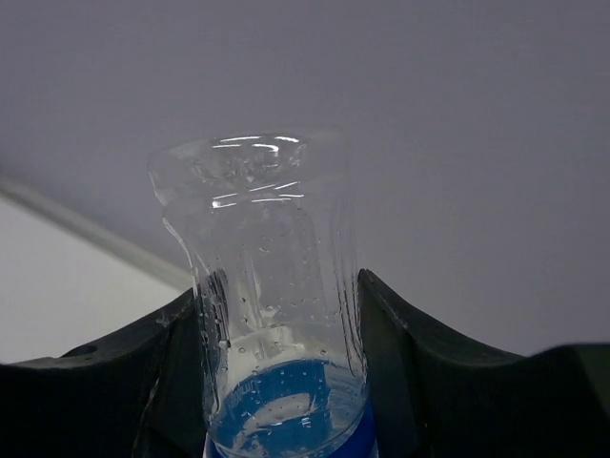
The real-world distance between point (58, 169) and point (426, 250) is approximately 642 mm.
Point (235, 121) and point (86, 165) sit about 322 mm from each other.
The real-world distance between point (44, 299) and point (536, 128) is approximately 660 mm.
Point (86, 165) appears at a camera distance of 639 mm.
